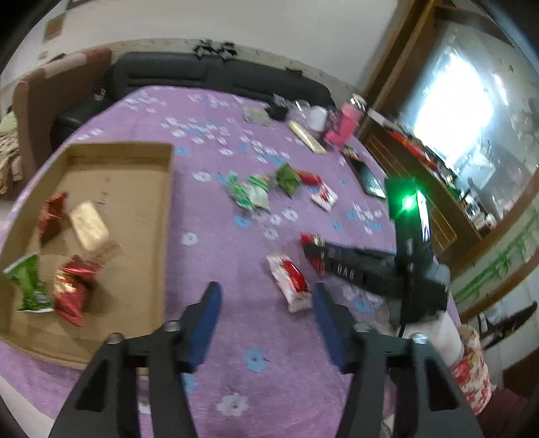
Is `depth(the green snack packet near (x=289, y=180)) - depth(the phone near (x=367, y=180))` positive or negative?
negative

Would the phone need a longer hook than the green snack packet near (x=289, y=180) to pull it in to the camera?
yes

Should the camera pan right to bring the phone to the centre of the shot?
yes

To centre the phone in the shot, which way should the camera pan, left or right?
right

